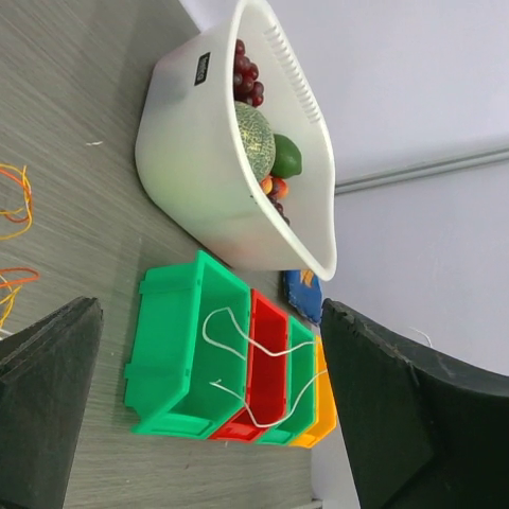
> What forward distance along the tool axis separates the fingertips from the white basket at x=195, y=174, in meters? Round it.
0.26 meters along the approach axis.
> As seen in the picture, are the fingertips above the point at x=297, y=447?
Yes.
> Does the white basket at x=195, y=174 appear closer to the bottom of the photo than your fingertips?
No.
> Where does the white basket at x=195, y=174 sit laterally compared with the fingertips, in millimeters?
It comes to 19 millimeters to the left.
